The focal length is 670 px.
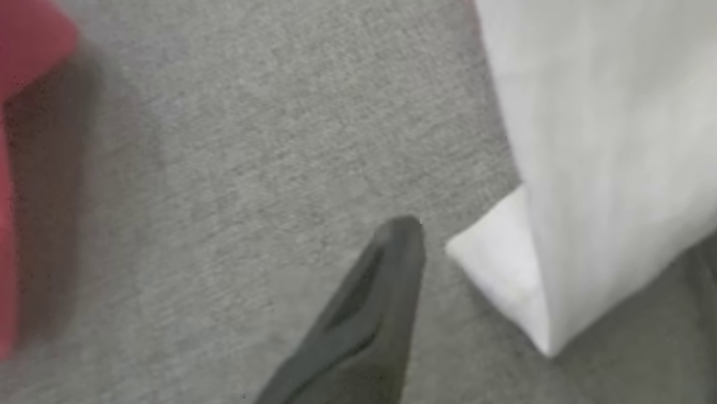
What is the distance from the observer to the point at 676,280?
96 millimetres

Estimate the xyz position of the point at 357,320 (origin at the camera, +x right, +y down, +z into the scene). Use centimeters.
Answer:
(0.0, 1.5, 8.7)

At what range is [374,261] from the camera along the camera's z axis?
9.5 centimetres

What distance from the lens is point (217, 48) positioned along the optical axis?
15.8cm

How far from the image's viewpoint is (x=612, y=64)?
0.265ft

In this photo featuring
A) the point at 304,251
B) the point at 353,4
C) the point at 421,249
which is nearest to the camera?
the point at 421,249

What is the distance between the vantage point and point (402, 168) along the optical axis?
0.124 metres

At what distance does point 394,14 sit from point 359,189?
4.2 centimetres

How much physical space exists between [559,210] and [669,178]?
0.049ft

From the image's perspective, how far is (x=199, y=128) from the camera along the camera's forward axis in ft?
0.484

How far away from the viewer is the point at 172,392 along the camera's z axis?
0.398 feet

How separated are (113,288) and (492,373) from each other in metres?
0.072

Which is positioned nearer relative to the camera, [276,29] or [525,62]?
[525,62]

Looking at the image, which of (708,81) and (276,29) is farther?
(276,29)

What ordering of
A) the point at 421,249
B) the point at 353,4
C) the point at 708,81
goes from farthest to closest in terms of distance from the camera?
the point at 353,4, the point at 421,249, the point at 708,81

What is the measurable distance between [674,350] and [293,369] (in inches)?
2.14

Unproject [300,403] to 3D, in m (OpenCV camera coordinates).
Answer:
(-0.006, 0.022, 0.077)

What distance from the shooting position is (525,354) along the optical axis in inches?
3.98

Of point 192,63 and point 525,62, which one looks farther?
point 192,63

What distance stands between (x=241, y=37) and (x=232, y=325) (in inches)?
2.63

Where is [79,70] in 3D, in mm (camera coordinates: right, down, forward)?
(-61, -30, 172)

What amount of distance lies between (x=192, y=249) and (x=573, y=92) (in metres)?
0.079

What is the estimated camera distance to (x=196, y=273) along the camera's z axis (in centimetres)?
13.0
